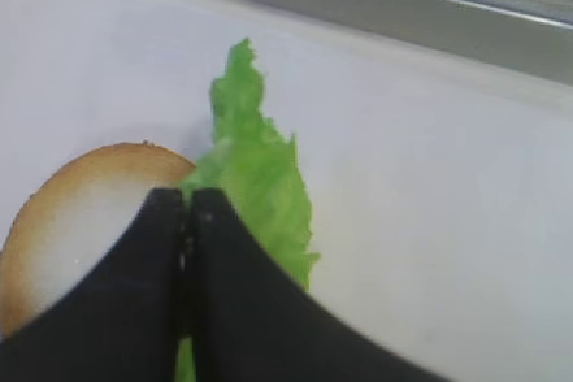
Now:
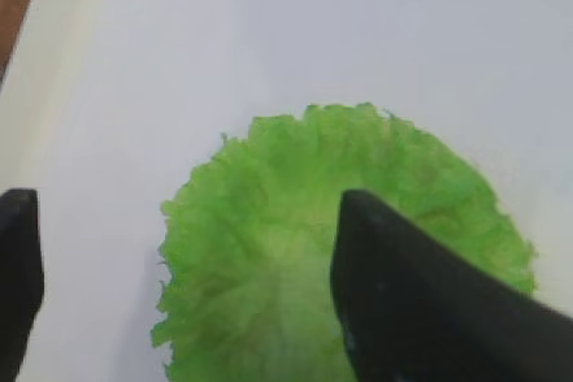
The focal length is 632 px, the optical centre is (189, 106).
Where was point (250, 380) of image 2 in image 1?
hidden
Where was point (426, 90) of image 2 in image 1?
[205, 121]
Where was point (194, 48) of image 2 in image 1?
[13, 61]
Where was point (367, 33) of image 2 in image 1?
[165, 69]
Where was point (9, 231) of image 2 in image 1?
on the gripper
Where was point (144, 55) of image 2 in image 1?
out of view
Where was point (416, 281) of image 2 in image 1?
on the gripper
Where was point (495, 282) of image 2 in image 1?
on the gripper
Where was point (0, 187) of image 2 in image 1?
out of view
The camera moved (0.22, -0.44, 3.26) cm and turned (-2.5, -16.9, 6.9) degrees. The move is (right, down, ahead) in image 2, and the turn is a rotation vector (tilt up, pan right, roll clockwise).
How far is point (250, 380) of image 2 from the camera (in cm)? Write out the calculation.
In image 1: hidden, so can't triangulate
Depth by eye ≈ 19.0 cm
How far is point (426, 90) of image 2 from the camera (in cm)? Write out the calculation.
In image 1: (205, 121)
Lens distortion: small
Corrected for the turn = (205, 121) rotated by (2.5, 16.9, -6.9) degrees = (398, 80)
Parallax in x = 398 − 426 = -28 px
Pixels from centre = 398 − 189 = 209 px
Depth = (focal length × move right − pixels from centre × move ahead) / parallax = (632 × 0.22 − 209 × 3.26) / (-28) = (139.04 − 681.34) / (-28) = -542.3 / (-28) = 19.4 cm
